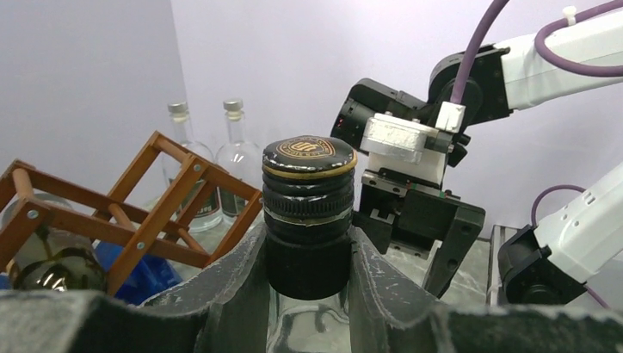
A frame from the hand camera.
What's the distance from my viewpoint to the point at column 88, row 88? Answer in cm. 67.8 cm
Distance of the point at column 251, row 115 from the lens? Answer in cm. 84.0 cm
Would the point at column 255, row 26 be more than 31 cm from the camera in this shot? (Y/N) Y
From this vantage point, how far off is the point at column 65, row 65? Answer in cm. 63.7 cm
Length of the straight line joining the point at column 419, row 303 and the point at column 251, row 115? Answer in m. 0.797 m
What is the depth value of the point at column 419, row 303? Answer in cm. 7.4 cm
